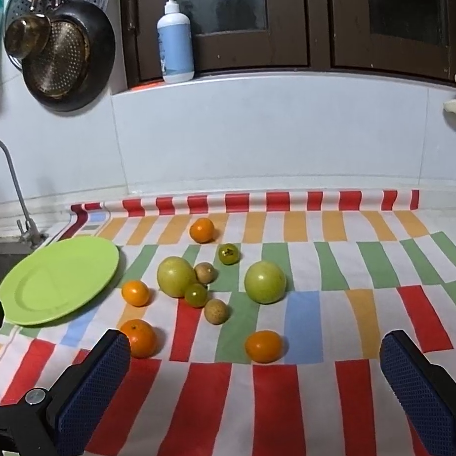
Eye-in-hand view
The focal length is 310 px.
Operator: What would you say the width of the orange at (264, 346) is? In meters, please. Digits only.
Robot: 0.04
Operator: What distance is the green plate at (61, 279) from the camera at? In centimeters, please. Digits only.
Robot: 40
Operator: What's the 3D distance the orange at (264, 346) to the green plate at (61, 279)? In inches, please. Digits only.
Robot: 13
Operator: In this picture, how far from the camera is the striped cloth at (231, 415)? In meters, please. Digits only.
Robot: 0.23
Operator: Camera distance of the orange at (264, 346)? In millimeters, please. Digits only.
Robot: 272
